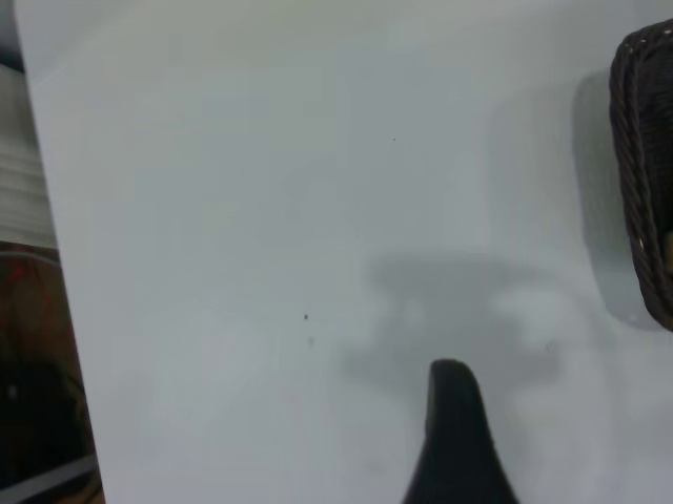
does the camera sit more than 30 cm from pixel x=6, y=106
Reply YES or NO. YES
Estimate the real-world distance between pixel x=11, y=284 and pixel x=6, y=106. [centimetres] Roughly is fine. 134 cm
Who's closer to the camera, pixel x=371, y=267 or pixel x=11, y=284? pixel x=371, y=267
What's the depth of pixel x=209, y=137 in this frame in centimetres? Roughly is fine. 56 cm
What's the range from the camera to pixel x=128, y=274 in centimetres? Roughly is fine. 57 cm
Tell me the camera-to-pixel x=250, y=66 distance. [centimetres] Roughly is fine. 56 cm
